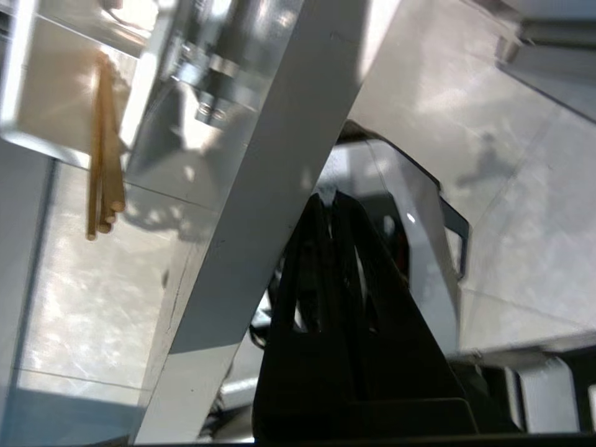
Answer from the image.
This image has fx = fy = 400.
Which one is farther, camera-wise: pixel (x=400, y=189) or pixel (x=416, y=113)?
pixel (x=416, y=113)

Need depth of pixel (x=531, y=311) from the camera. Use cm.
133.7

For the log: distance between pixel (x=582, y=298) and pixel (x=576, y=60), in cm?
97.7

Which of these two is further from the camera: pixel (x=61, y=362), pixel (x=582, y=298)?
pixel (x=582, y=298)

